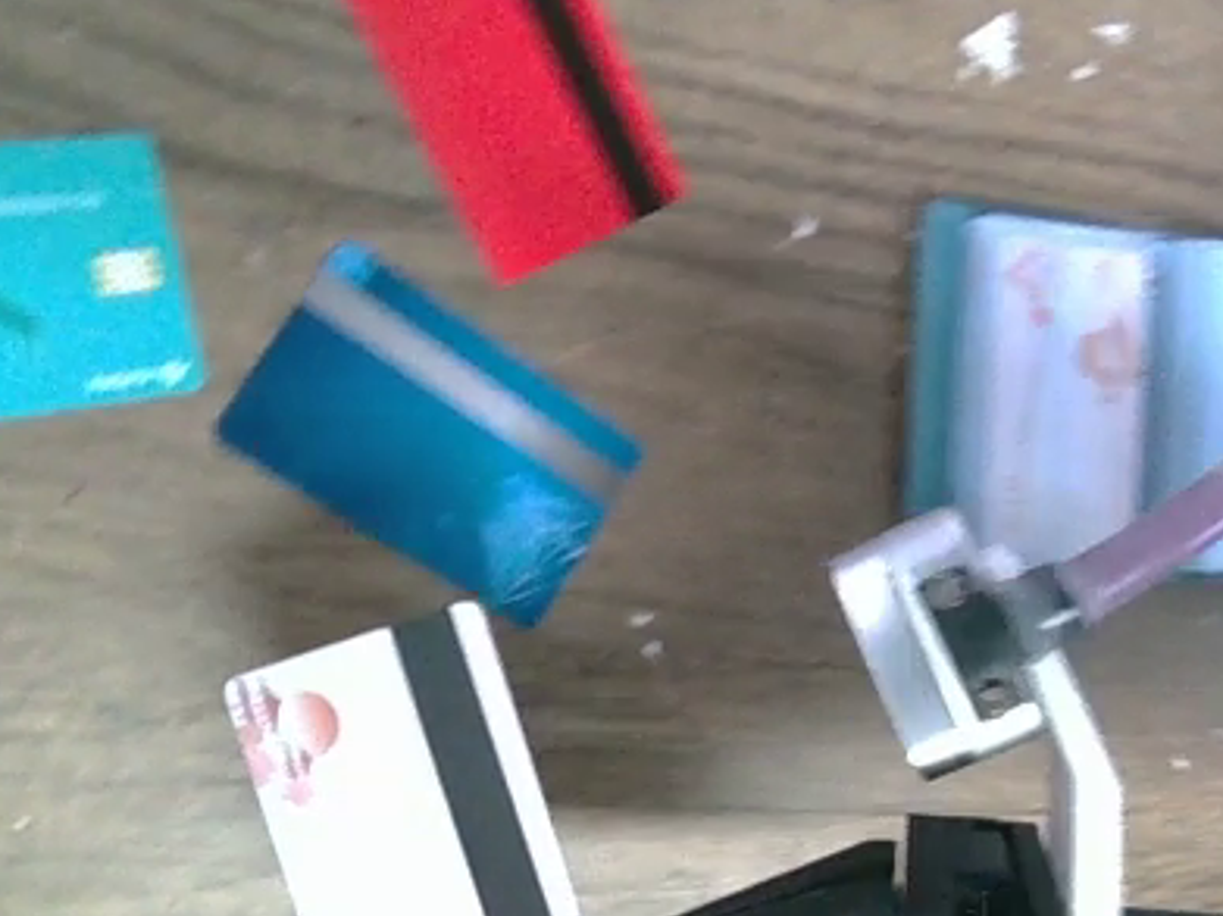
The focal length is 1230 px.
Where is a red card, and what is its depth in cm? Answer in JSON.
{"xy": [498, 57], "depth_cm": 28.3}
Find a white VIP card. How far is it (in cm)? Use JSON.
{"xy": [1055, 295], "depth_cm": 33.7}
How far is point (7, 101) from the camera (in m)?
0.245
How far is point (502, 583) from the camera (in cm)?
29.7
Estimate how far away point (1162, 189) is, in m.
0.364
